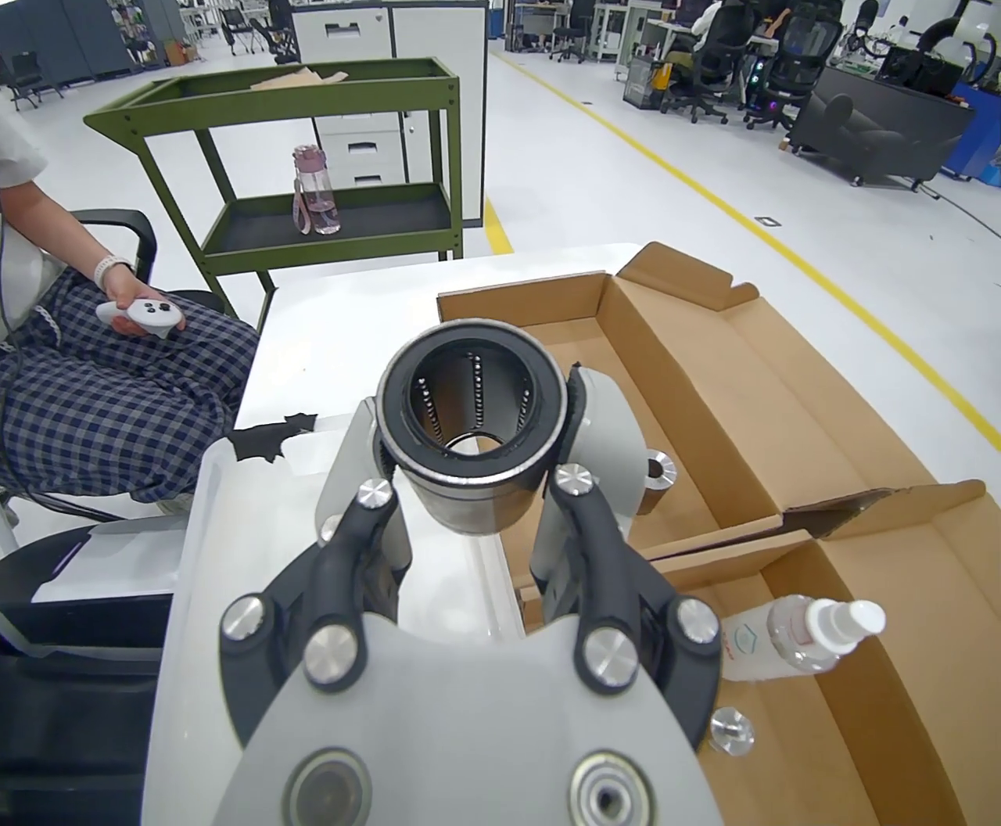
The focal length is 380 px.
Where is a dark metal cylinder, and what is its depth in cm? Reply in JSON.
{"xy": [471, 403], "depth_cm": 13.9}
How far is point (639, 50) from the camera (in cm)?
361.0
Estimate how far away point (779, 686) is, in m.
0.244
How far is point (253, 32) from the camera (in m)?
4.362
